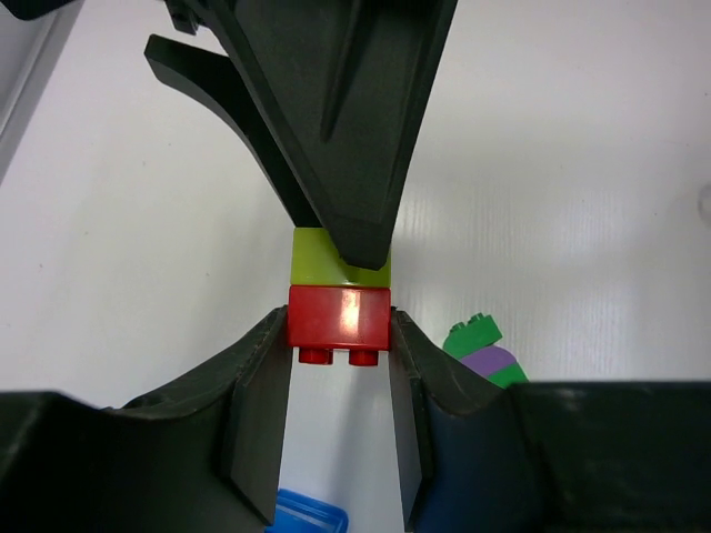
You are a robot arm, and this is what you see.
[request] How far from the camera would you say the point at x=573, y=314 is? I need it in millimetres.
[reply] 346 mm
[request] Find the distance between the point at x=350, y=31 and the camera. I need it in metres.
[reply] 0.108 m
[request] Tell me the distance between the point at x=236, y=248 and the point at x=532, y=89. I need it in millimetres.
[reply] 319 mm
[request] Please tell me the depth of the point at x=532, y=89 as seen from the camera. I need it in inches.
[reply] 16.5 in
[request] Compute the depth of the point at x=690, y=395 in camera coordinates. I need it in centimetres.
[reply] 3.3 cm
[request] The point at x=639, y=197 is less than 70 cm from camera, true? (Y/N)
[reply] Y
